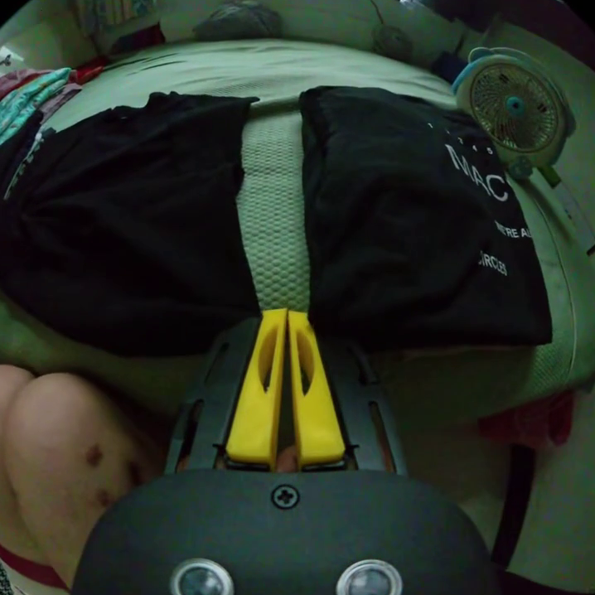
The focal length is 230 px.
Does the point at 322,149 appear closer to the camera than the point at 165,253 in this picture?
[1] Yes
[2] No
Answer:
[2] No
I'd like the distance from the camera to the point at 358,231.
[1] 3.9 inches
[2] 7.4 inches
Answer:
[2] 7.4 inches
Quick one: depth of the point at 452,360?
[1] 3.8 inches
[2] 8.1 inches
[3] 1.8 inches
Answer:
[2] 8.1 inches
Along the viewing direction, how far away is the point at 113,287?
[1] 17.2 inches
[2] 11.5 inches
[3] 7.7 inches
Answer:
[3] 7.7 inches
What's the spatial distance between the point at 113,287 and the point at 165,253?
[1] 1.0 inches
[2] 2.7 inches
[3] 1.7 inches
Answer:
[2] 2.7 inches
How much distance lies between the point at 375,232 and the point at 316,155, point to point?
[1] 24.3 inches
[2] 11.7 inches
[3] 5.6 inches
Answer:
[3] 5.6 inches
